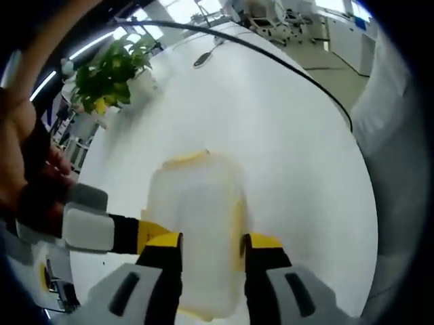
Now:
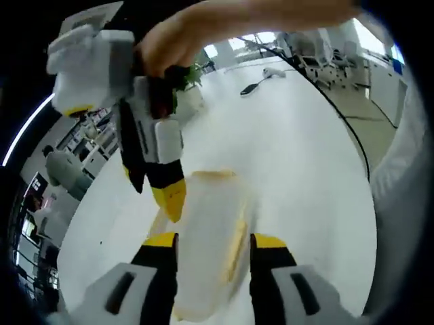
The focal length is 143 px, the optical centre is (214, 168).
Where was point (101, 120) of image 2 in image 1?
[62, 136]
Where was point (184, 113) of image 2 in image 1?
[138, 100]
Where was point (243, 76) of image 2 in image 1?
[193, 47]
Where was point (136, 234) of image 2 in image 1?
hidden
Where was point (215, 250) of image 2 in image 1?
[214, 240]
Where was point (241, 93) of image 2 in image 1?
[195, 65]
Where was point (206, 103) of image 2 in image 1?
[160, 85]
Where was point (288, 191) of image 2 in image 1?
[271, 160]
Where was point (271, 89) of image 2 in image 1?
[226, 56]
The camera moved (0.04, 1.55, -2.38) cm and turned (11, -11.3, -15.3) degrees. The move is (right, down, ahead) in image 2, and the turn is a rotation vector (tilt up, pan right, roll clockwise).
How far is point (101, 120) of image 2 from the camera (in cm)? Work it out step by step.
In image 1: (62, 136)
Lens distortion: too large to triangulate
Depth ≈ 372.2 cm
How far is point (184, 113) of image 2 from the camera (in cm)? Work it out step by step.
In image 1: (138, 100)
Lens distortion: too large to triangulate
Depth ≈ 55.0 cm
